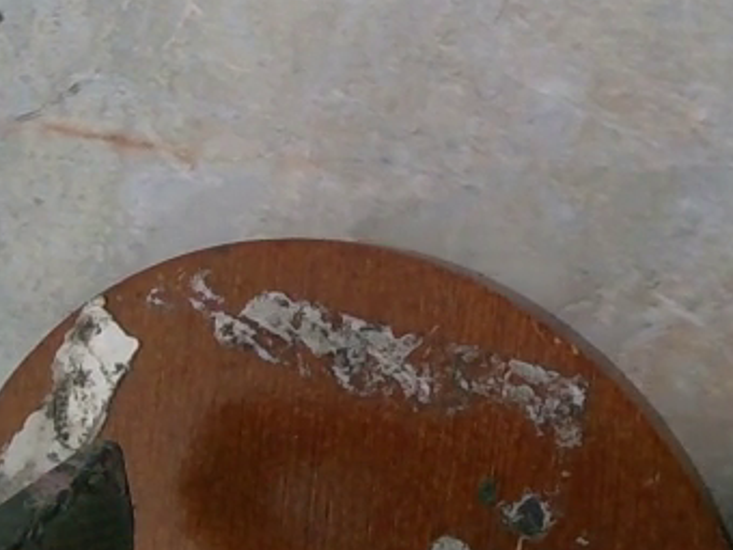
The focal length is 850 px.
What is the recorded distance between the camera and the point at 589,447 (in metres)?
0.091

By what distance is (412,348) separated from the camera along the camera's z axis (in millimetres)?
97

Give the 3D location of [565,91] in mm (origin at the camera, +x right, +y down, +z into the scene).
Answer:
(25, -23, 103)

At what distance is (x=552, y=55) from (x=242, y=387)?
0.183 feet

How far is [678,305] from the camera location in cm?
10.0

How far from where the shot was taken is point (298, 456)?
0.328ft

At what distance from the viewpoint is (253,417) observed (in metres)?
0.102

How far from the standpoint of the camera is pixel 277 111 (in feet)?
0.383

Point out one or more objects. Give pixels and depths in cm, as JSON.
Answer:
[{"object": "dark wooden coaster", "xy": [363, 535], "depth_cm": 9.8}]

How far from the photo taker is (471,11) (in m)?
0.107

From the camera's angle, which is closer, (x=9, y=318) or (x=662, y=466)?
(x=662, y=466)

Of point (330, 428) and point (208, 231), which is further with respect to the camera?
point (208, 231)

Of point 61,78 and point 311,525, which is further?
point 61,78

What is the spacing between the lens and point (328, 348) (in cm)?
9.9

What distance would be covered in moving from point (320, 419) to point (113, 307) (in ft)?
0.100

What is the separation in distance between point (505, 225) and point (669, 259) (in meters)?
0.020

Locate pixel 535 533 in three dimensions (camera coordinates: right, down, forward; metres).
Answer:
(0.018, 0.027, 0.092)

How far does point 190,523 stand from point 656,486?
0.054 metres
